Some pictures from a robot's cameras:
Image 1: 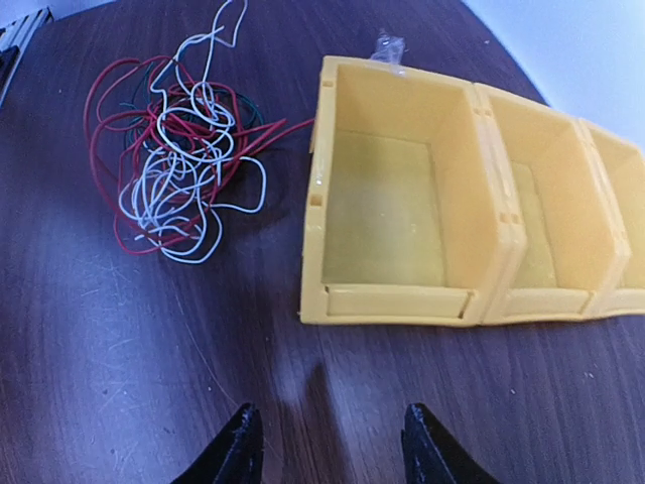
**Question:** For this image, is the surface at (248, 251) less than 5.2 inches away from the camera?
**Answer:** no

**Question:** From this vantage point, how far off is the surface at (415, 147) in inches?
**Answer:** 11.6

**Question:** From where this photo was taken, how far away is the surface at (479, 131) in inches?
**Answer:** 8.4

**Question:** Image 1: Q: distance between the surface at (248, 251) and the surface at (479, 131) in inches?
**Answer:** 7.3

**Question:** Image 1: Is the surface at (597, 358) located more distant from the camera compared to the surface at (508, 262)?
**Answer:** yes

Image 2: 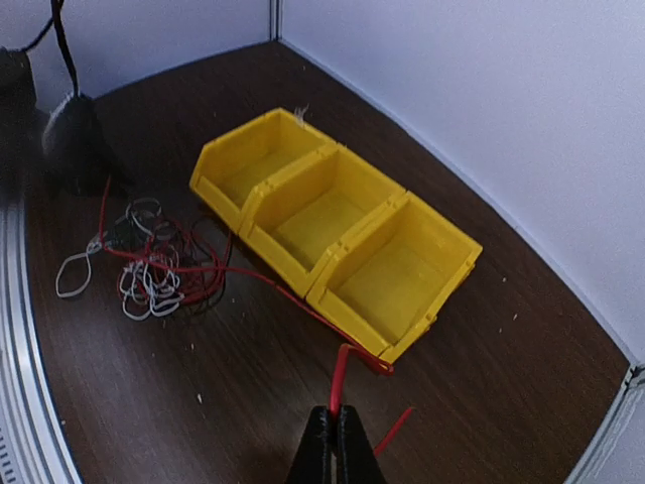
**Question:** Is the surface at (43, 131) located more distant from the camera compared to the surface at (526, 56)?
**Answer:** no

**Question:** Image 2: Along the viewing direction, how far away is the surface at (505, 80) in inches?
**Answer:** 17.2

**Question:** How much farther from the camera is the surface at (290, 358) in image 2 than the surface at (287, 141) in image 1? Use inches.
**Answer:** 3.3

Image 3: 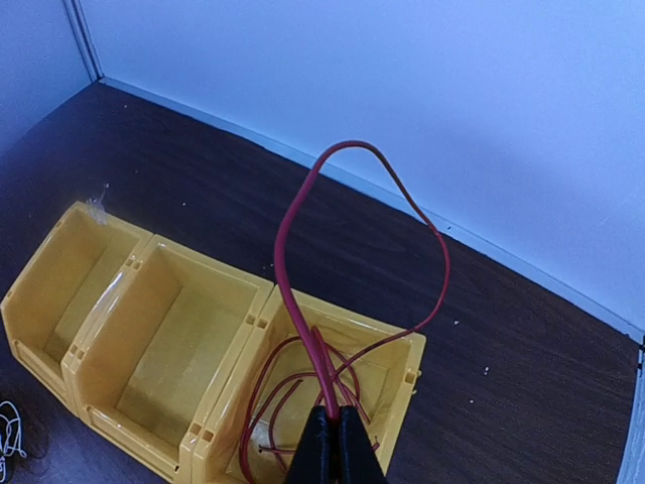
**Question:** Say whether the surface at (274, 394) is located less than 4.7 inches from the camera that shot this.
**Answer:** no

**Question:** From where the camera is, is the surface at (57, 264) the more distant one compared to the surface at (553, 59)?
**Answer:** yes

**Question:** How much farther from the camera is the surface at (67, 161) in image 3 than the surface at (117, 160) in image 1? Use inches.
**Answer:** 7.2

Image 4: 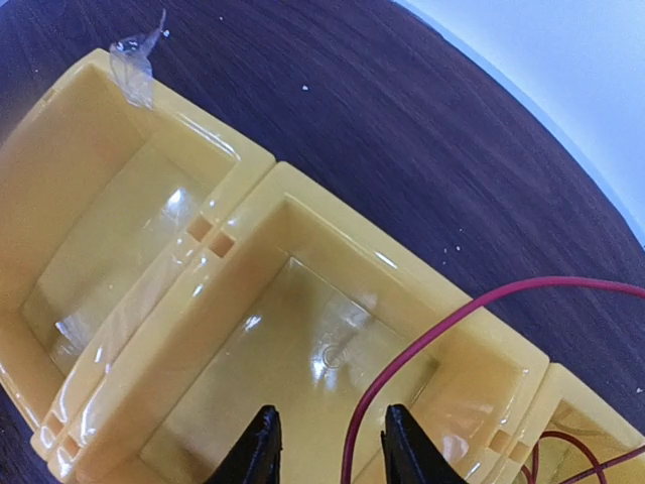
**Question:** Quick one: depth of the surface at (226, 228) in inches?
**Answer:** 4.0

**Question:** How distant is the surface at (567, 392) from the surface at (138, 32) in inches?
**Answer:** 14.6

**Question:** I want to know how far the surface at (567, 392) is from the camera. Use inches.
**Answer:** 3.7

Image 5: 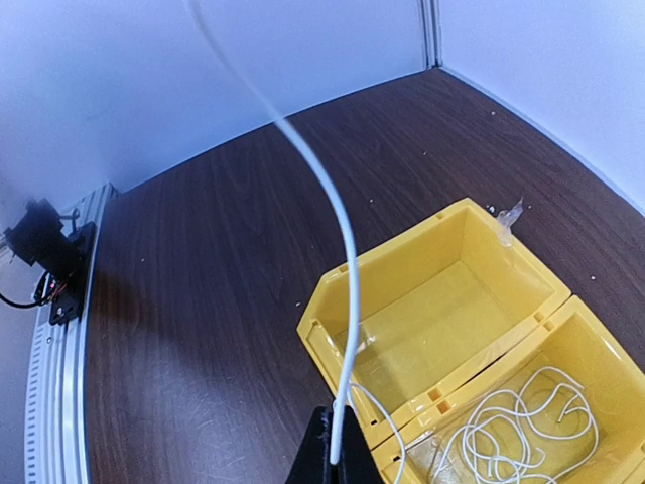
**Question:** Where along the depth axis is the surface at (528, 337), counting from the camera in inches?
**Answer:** 7.4

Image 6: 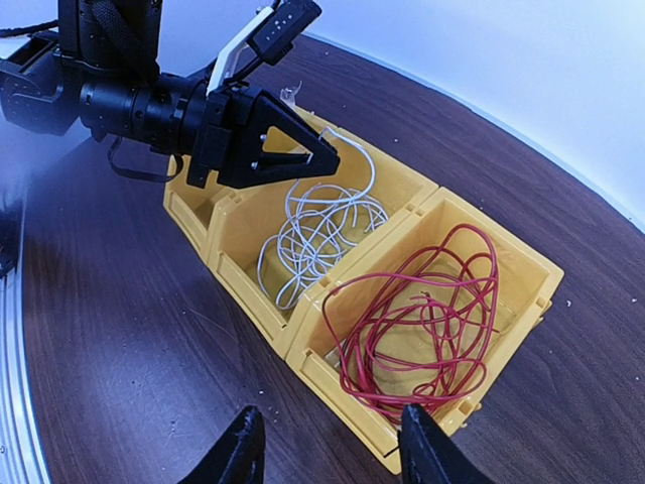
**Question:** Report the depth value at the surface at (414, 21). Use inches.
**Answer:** 18.0

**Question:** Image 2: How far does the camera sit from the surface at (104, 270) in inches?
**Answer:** 15.7

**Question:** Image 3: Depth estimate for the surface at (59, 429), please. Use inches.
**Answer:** 9.1

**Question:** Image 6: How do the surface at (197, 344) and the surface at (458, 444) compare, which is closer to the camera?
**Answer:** surface at (458, 444)

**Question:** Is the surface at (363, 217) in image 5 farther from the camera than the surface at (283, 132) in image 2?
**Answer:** no

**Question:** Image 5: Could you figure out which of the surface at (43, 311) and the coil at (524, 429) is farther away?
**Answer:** surface at (43, 311)

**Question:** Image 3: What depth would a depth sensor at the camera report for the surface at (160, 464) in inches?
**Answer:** 8.0

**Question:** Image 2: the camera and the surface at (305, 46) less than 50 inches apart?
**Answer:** yes

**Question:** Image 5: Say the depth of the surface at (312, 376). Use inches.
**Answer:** 11.2

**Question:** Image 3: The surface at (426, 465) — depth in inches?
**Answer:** 9.6

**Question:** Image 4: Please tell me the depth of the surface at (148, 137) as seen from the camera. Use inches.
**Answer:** 7.1

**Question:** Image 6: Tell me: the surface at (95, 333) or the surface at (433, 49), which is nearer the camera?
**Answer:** surface at (95, 333)

